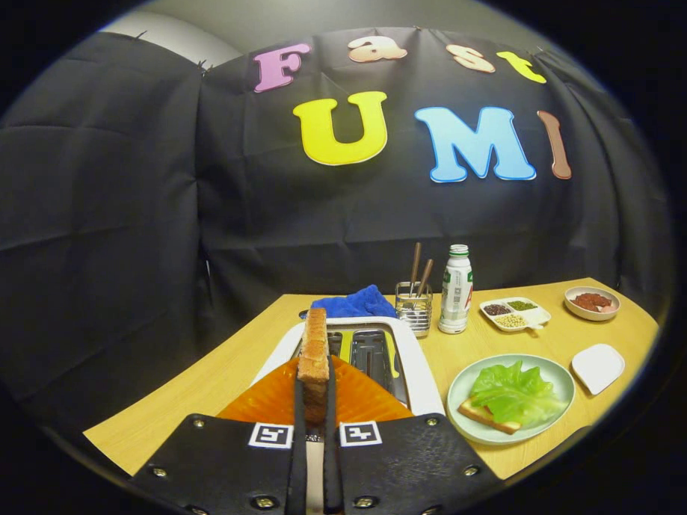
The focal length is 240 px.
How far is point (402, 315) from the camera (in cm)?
47.6
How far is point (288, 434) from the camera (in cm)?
6.1
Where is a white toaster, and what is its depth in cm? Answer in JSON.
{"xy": [420, 377], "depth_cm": 12.9}
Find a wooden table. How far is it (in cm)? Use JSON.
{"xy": [205, 381], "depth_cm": 33.5}
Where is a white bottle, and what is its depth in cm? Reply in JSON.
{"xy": [455, 290], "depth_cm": 41.8}
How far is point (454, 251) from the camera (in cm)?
41.9
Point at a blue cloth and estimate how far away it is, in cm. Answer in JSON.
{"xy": [359, 304], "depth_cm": 49.8}
